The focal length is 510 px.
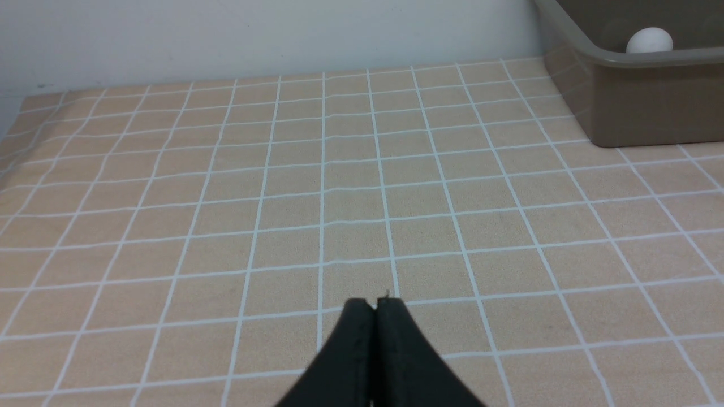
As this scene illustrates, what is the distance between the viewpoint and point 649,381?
25.2 cm

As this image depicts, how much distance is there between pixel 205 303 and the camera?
0.309 m

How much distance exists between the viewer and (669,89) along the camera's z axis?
35.9 centimetres

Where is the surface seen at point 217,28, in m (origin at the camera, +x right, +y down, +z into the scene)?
(-0.152, -0.188, 0.531)

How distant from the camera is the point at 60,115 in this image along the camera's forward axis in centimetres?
51.1

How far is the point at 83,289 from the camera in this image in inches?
12.81

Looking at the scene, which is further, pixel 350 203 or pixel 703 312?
pixel 350 203

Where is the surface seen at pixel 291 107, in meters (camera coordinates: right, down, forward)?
(-0.071, -0.099, 0.495)

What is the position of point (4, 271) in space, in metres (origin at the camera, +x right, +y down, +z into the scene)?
(-0.241, 0.041, 0.343)

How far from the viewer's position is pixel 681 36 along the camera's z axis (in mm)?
527

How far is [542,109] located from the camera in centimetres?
46.0

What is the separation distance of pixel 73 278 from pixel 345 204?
0.612ft

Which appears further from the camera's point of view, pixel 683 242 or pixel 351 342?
pixel 683 242

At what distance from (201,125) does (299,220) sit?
0.176 metres

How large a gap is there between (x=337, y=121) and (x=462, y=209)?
0.537 feet

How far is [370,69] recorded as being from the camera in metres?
0.549

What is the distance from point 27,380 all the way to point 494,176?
32.5 centimetres

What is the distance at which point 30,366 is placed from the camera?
0.282 meters

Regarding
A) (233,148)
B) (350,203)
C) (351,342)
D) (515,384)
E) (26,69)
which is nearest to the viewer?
(351,342)

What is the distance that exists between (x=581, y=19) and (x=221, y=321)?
453mm

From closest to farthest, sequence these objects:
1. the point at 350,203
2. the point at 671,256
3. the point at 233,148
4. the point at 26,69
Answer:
the point at 671,256
the point at 350,203
the point at 233,148
the point at 26,69

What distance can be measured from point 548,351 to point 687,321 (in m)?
0.080

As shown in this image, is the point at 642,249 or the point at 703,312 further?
the point at 642,249
